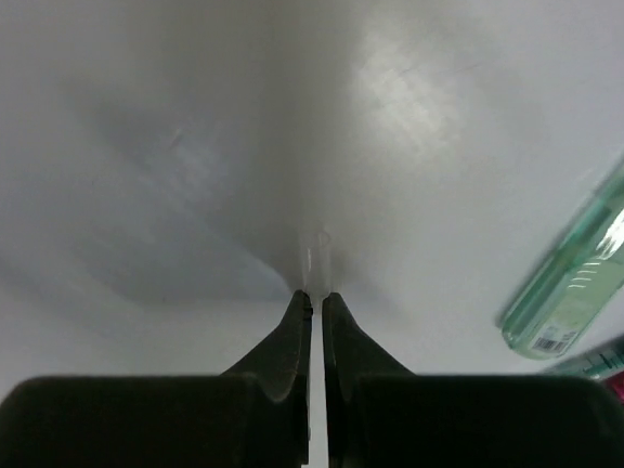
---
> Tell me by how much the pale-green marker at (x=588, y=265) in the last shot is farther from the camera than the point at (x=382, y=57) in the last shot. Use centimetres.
2.7
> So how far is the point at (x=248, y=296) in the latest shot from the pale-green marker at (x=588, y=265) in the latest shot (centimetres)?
11.4
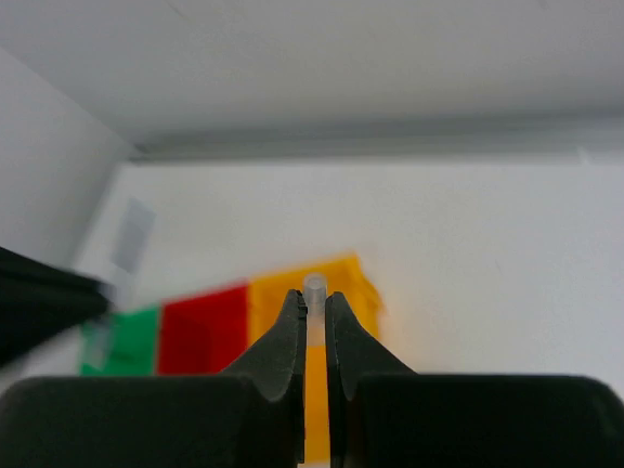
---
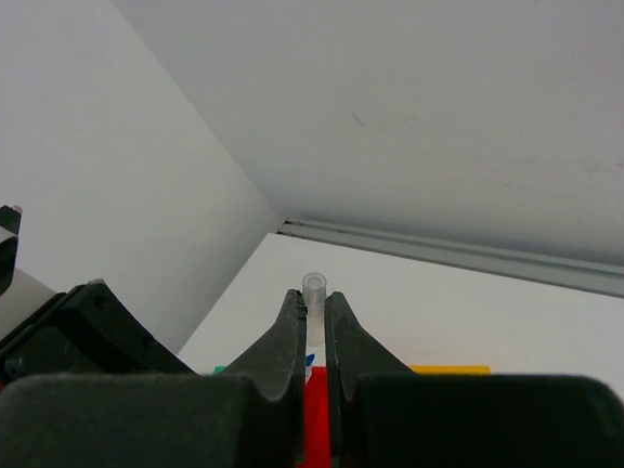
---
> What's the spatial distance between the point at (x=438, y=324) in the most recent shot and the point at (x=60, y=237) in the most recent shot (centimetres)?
61.4
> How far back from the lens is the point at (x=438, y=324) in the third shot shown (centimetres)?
54.9
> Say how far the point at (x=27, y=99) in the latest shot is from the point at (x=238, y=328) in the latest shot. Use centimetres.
48.8
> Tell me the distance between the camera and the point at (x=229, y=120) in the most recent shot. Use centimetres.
81.3
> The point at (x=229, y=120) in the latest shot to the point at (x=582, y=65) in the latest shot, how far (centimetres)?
59.7
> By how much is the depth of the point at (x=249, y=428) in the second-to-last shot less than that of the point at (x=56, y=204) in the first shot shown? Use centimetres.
8.6
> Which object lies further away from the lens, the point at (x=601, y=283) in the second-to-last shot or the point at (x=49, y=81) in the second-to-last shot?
point at (x=49, y=81) in the second-to-last shot
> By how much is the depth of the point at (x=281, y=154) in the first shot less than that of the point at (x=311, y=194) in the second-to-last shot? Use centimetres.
45.8
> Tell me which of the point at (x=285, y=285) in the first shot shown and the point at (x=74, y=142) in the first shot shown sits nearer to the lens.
point at (x=74, y=142) in the first shot shown
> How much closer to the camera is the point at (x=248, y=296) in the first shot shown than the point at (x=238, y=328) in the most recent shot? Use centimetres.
58.6
